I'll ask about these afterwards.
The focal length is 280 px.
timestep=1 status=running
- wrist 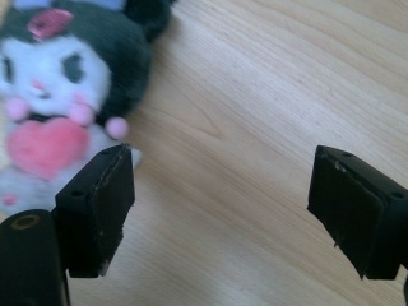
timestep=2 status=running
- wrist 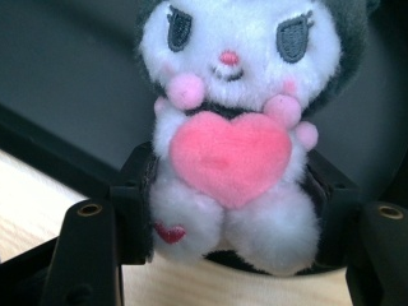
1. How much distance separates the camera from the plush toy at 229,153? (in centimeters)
approximately 6.1 cm
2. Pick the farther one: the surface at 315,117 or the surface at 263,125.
the surface at 315,117
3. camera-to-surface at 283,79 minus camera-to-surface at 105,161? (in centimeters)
approximately -6.9 cm
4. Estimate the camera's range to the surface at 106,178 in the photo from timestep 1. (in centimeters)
approximately 7.8 cm
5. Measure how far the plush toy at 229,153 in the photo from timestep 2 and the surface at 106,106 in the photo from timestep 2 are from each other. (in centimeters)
approximately 9.2 cm
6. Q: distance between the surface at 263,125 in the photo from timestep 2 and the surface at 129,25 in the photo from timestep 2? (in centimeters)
approximately 10.1 cm
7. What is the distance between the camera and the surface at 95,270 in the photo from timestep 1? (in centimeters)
approximately 7.1 cm
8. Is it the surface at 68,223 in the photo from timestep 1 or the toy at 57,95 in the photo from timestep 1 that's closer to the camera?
the surface at 68,223 in the photo from timestep 1
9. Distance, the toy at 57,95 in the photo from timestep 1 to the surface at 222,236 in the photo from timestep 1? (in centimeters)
approximately 11.5 cm
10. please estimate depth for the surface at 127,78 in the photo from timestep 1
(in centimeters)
approximately 12.0 cm
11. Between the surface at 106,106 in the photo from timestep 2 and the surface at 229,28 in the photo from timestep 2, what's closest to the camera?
the surface at 229,28 in the photo from timestep 2
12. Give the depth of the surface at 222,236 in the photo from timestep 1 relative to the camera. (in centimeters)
approximately 16.4 cm
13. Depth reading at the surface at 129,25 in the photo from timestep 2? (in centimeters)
approximately 13.2 cm
